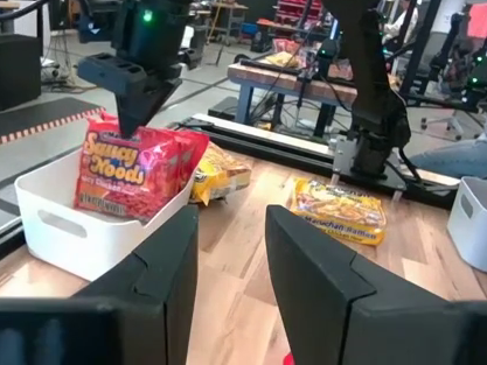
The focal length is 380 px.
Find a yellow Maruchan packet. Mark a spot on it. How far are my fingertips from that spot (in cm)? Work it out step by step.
Where the fingertips would meet: at (237, 224), depth ≈ 11.0 cm
Yellow Maruchan packet: at (343, 212), depth ≈ 52.6 cm
Forward = object depth − fingertip depth = 52.6 − 11.0 = 41.6 cm
Right of the fingertips ≈ 18.7 cm
Down from the fingertips ≈ 5.7 cm
Total distance = √(forward² + right² + down²) = √(41.6² + 18.7² + 5.7²) = 46.0 cm
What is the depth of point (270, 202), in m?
0.59
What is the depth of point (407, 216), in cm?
60.6
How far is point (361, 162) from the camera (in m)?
0.69
